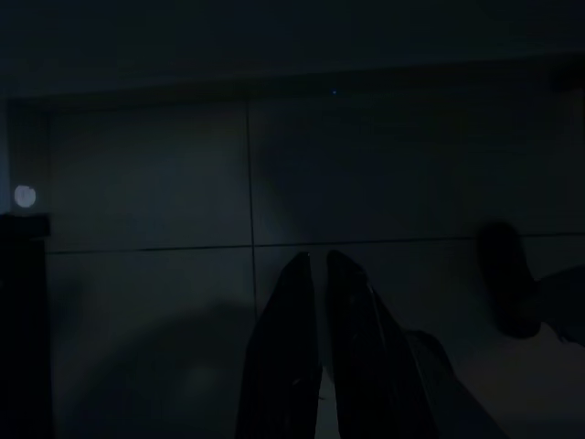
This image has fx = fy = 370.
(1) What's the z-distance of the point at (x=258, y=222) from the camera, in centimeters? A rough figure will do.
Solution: 66 centimeters
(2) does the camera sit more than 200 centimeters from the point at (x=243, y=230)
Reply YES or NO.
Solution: NO
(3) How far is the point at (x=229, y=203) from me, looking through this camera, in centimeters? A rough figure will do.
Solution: 67 centimeters
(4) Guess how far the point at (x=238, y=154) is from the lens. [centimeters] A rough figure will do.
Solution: 67 centimeters
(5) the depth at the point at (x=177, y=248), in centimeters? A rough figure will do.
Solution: 68 centimeters
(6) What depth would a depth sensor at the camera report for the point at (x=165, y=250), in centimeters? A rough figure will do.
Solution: 68 centimeters
